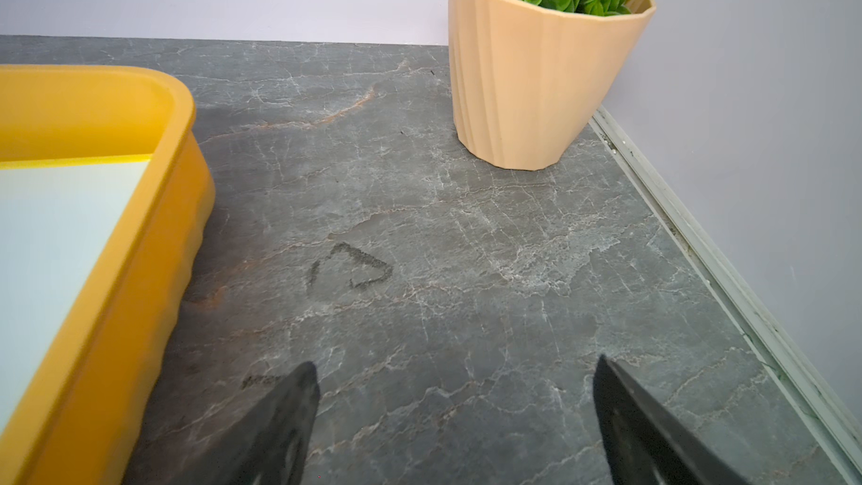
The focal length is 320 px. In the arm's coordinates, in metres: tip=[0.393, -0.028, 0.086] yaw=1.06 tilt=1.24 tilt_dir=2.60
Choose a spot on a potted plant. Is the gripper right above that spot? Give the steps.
Potted plant: pixel (534, 65)
Spot straight below the gripper: (444, 436)
Gap right in the image ~ 0.044 m
Gap up in the image ~ 0.157 m
Image right, in the arm's axes = (cos(yaw), sin(yaw)) = (cos(1.06), sin(1.06)) = (0.489, 0.872)
Image up, in the arm's axes = (-sin(yaw), cos(yaw)) = (-0.872, 0.489)
Move = gap right * image right + gap up * image up = 0.044 * (0.489, 0.872) + 0.157 * (-0.872, 0.489) = (-0.115, 0.115) m
Target = tip + move = (0.393, -0.028) + (-0.115, 0.115) = (0.278, 0.087) m
Length of the move = sqrt((-0.115)**2 + 0.115**2) = 0.163 m
Lined up (within 0.02 m)? 0.163 >= 0.02, so no
